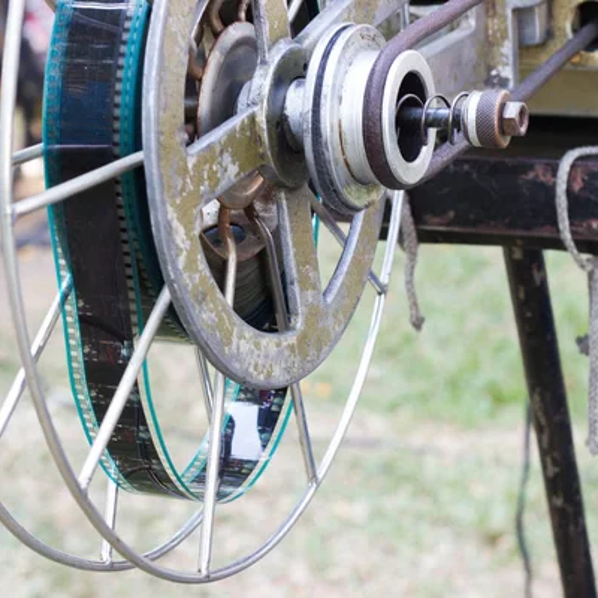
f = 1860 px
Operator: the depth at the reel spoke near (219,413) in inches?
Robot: Around 28.6 inches
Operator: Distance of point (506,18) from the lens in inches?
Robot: Around 32.5 inches
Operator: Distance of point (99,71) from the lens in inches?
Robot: Around 26.9 inches
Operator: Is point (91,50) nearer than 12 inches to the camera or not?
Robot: No
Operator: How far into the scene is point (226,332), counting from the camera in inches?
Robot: Around 26.6 inches
